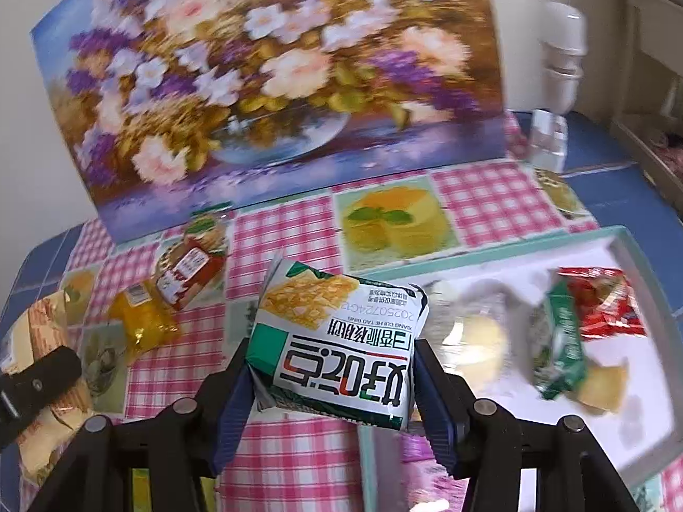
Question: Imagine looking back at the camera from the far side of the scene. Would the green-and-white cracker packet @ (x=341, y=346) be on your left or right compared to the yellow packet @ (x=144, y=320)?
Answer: Left

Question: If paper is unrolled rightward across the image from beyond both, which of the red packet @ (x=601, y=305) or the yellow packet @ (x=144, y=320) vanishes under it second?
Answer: The red packet

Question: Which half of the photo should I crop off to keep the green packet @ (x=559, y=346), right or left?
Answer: Left

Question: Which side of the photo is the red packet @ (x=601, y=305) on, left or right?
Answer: Right

